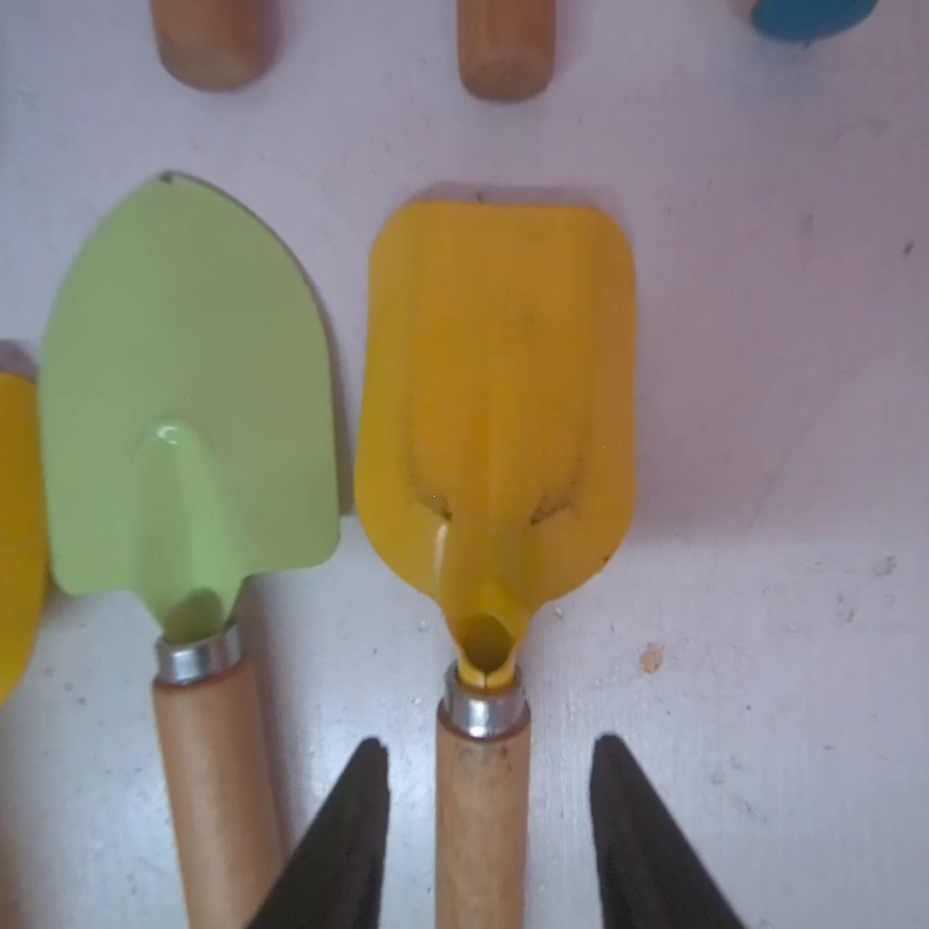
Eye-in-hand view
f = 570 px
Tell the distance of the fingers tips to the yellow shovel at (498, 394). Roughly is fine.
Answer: Something like 7 cm.
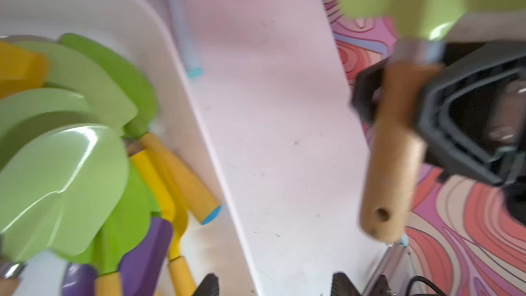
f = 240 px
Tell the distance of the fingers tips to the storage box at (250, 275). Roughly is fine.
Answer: Something like 16 cm.
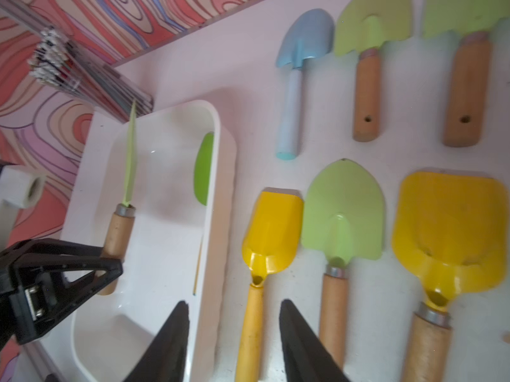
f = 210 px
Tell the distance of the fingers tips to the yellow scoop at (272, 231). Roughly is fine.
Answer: Something like 15 cm.
